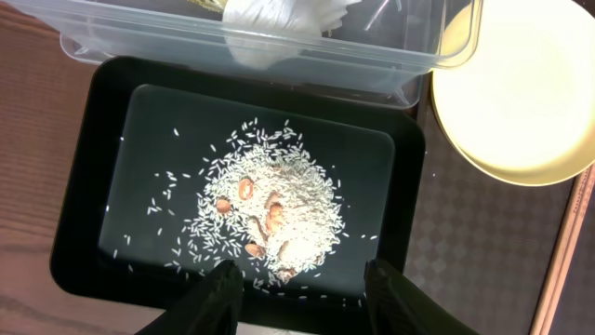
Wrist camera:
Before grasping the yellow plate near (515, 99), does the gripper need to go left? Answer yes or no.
no
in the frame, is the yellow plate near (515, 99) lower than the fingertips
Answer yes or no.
no
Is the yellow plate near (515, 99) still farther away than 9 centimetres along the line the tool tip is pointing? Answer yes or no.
yes
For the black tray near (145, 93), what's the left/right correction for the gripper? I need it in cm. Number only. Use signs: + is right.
-13.9
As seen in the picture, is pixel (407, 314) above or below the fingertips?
below
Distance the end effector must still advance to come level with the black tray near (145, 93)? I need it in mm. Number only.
201
